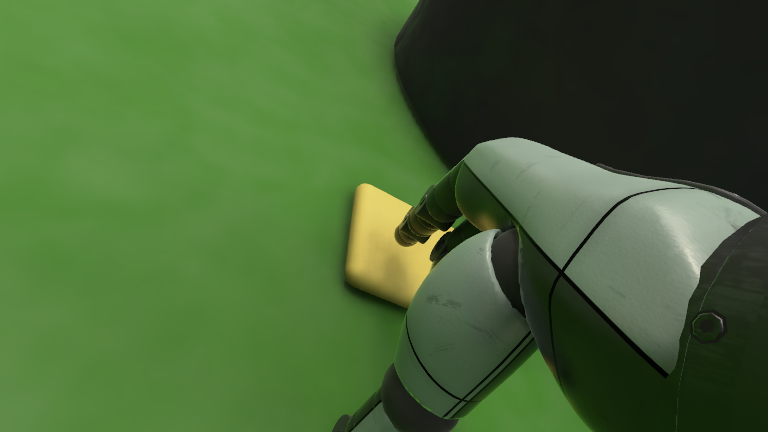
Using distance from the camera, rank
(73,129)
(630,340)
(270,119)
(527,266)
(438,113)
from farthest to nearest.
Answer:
(438,113) > (270,119) > (73,129) > (527,266) > (630,340)

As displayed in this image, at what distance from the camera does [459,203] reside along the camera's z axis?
0.409ft

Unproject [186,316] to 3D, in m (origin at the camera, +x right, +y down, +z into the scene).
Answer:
(-0.080, 0.041, 0.163)

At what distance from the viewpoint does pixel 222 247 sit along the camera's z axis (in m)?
0.191

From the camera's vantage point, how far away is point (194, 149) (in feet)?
0.712

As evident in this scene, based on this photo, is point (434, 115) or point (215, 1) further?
point (434, 115)

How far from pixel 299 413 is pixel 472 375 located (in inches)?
4.04

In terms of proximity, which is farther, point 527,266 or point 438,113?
point 438,113

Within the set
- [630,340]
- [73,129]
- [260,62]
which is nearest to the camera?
[630,340]

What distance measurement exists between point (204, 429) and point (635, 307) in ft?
0.478

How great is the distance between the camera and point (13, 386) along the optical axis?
0.400 ft

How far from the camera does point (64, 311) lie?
141 mm

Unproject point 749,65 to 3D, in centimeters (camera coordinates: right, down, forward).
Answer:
(21.8, -9.0, 24.1)

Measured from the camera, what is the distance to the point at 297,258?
0.213 meters

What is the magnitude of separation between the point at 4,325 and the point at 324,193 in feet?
0.524

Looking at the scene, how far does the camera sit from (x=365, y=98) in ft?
1.201

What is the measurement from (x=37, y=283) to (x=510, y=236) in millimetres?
159

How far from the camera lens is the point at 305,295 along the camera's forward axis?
202 millimetres

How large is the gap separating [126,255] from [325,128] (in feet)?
0.558

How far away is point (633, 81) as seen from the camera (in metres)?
0.272

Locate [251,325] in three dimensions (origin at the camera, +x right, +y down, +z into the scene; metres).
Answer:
(-0.058, 0.048, 0.176)

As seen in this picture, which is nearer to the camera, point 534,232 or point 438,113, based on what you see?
point 534,232

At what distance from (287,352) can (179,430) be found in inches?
1.97
